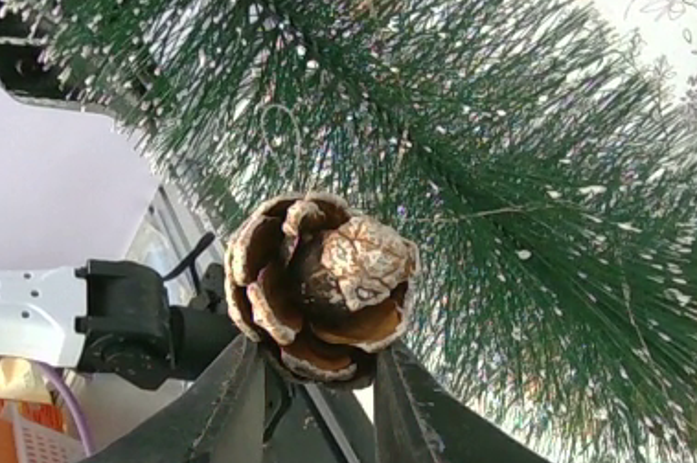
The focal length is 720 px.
the brown pine cone at pixel x=319, y=274 real width = 34mm
